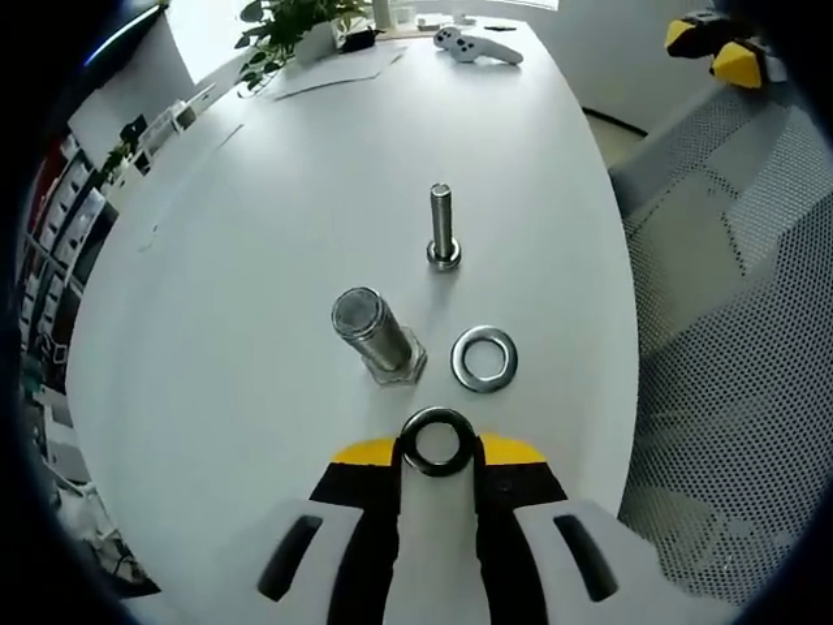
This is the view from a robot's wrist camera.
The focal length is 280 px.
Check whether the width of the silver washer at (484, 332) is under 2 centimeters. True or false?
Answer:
False.
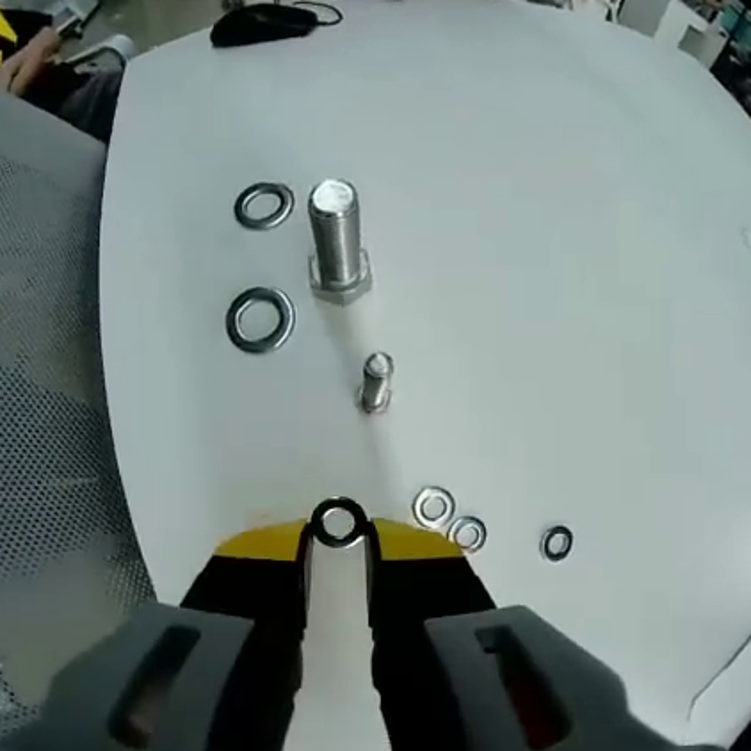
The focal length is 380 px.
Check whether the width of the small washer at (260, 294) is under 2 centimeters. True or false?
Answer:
False.
